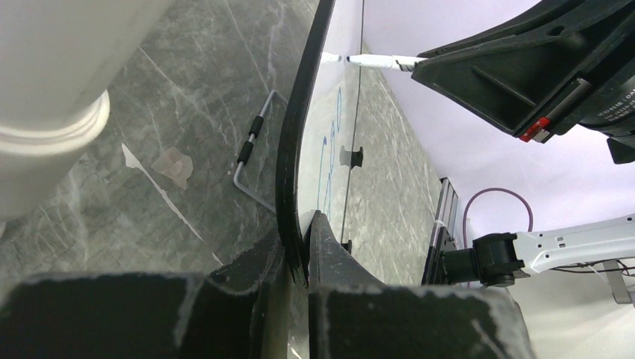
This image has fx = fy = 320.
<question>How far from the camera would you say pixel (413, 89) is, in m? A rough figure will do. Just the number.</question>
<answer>0.76</answer>
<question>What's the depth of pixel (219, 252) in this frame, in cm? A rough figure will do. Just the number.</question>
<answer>29</answer>
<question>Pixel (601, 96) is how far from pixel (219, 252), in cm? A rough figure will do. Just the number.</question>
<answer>30</answer>
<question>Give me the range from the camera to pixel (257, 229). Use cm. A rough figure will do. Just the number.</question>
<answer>33</answer>
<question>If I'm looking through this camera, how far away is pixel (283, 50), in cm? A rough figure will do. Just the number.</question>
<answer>46</answer>
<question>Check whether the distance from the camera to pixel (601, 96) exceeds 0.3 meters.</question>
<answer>No.</answer>
